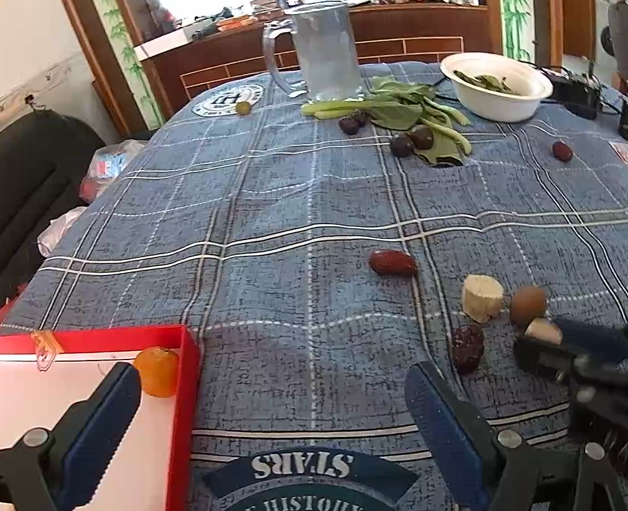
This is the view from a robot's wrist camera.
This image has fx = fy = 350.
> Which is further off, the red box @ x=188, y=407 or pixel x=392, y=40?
pixel x=392, y=40
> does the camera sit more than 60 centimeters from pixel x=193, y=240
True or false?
False.
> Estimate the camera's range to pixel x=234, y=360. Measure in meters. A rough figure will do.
0.20
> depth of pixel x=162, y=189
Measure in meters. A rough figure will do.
0.36
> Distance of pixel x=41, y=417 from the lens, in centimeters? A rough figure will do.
16
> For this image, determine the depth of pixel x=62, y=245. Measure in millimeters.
304
